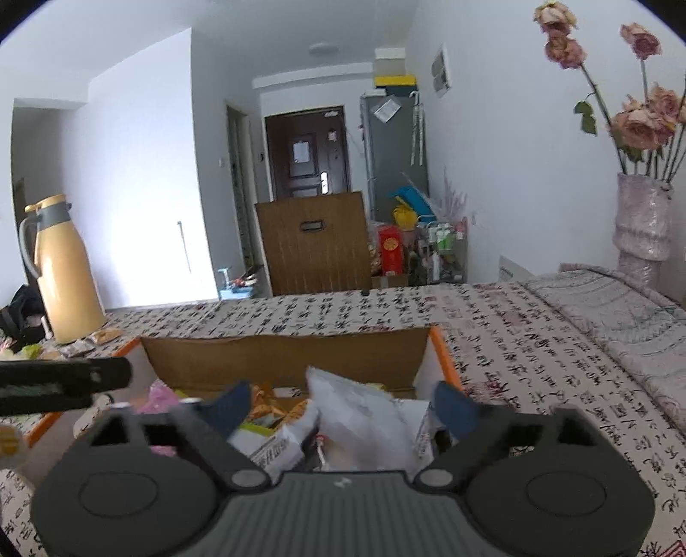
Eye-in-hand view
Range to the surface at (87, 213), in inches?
95.0 in.
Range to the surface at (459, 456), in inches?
2.5 in.
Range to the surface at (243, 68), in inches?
121.8 in.
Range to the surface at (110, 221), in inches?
96.5 in.
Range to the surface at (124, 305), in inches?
110.4 in.
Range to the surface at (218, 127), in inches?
104.9 in.
